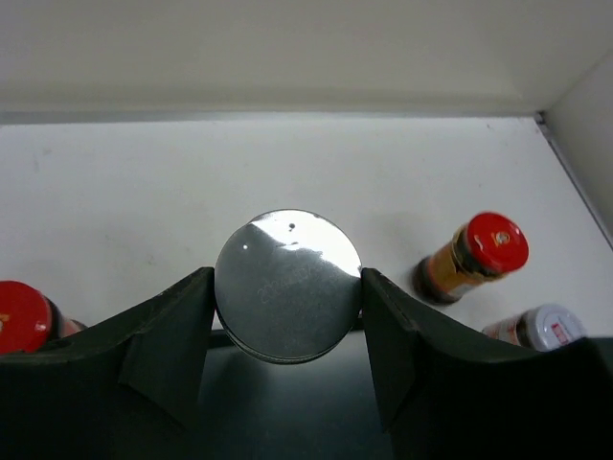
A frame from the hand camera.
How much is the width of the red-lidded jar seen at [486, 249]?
about 5.6 centimeters
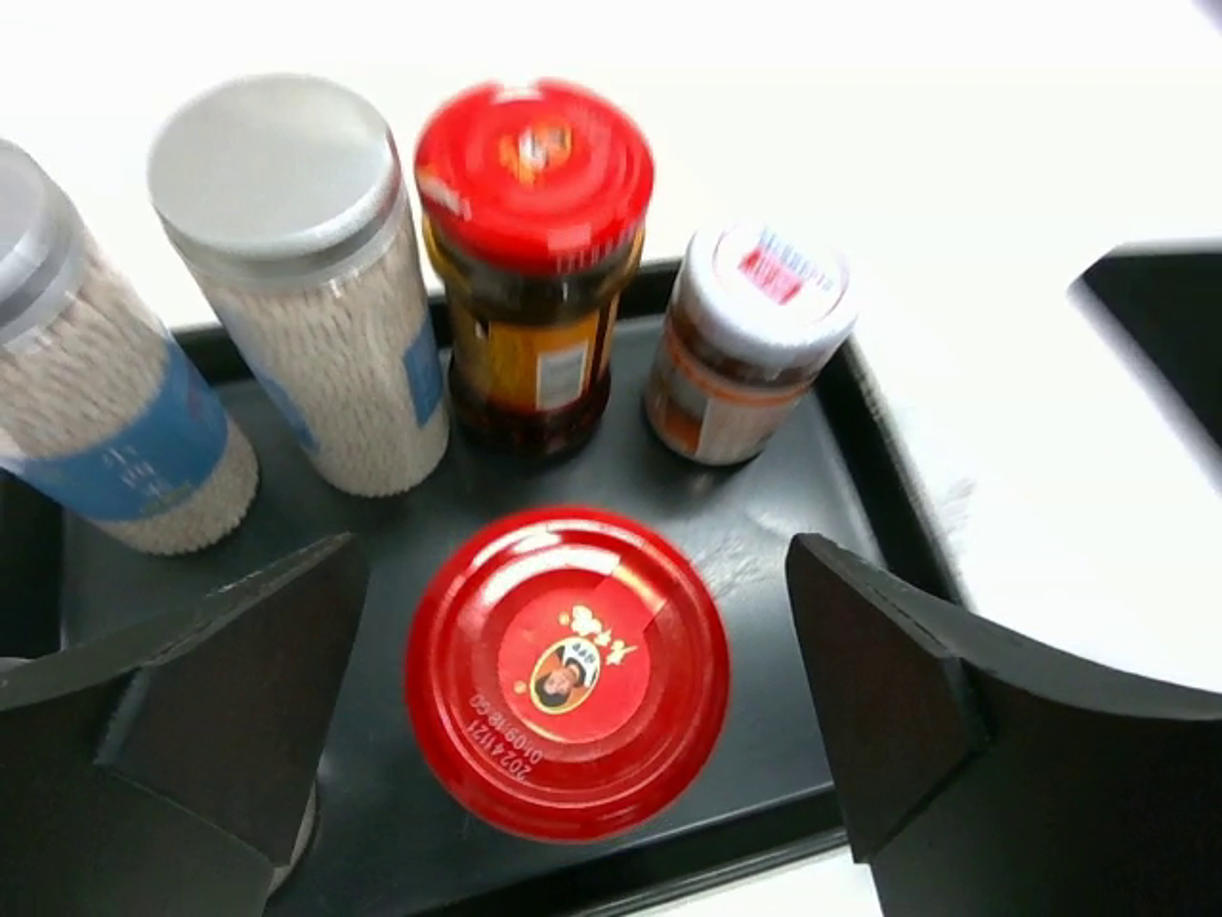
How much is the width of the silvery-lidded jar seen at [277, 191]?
about 5.8 centimeters
